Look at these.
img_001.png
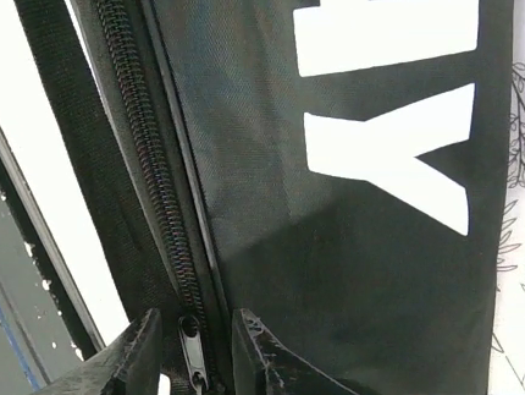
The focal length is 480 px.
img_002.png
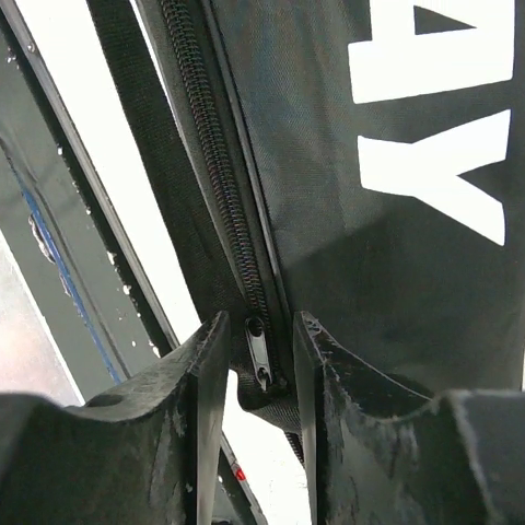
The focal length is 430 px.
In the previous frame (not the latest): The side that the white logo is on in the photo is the right.
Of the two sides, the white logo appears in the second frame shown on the right.
